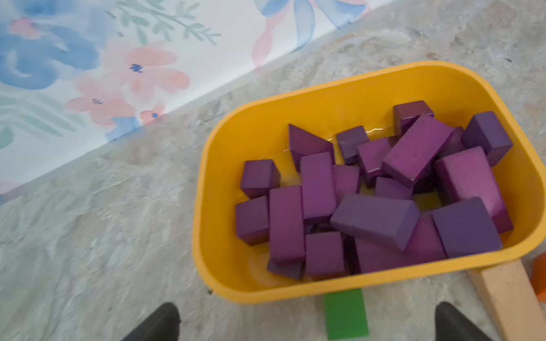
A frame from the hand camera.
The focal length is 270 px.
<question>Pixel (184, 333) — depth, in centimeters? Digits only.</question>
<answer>24.8</answer>
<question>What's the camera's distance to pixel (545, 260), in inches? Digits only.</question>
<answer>6.7</answer>
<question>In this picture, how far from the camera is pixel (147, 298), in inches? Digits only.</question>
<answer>10.8</answer>
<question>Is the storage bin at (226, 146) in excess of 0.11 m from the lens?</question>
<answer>yep</answer>
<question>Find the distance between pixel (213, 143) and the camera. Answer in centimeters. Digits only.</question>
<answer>25.4</answer>
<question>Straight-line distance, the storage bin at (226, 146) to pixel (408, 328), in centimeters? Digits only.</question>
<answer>20.5</answer>
